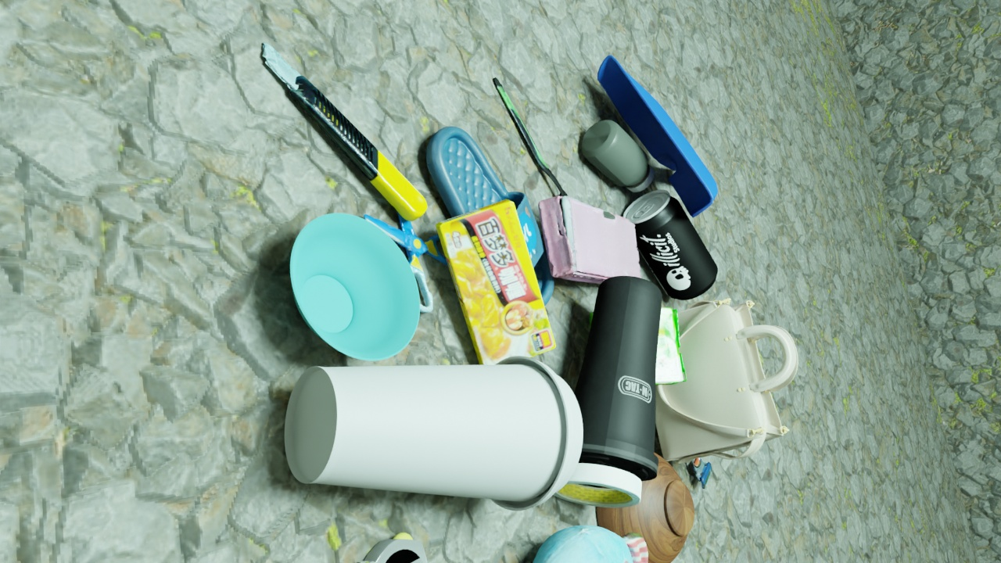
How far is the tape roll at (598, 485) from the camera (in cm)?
72.5
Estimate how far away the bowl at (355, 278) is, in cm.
57.0
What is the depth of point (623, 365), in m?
0.726
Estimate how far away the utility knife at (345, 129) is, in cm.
63.1
